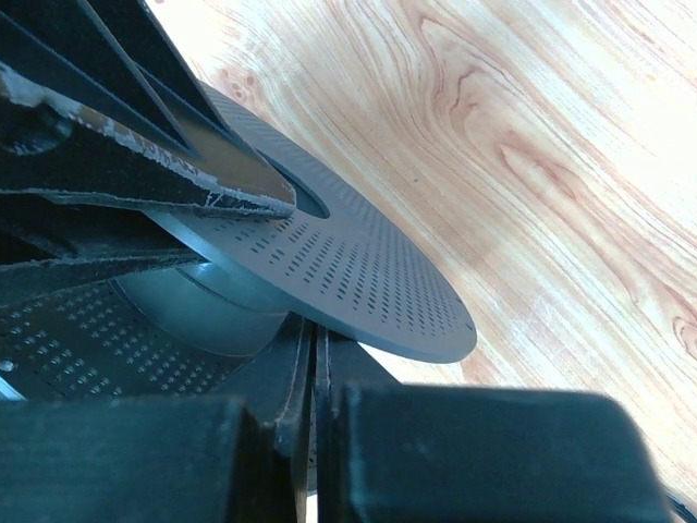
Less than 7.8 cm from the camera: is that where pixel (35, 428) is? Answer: yes
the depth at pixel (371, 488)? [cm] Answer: 3.1 cm
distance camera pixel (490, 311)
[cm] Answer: 27.2 cm
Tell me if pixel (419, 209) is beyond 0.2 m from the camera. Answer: yes
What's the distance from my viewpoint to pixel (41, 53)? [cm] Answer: 7.9 cm
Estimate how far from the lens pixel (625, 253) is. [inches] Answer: 10.0 in
